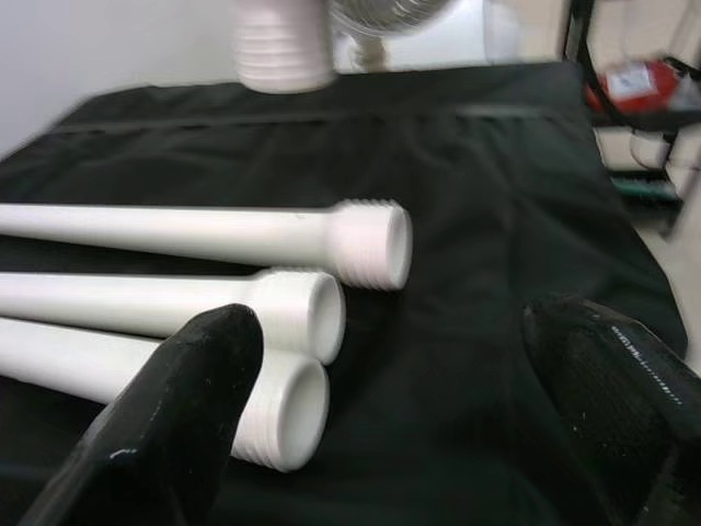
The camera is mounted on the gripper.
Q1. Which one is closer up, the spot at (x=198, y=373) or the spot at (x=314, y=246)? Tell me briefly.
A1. It's the spot at (x=198, y=373).

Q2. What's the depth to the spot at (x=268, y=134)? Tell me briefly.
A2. It's 39.4 cm away.

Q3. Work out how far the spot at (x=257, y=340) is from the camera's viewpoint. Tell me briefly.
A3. I'd estimate 9.8 cm.

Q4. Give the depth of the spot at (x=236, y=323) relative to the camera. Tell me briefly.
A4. I'd say 8.8 cm.

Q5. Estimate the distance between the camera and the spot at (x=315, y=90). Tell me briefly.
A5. I'd estimate 43.9 cm.

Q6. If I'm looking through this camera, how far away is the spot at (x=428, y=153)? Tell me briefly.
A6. Close to 33.5 cm.

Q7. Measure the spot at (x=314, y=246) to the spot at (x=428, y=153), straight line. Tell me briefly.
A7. I get 15.0 cm.

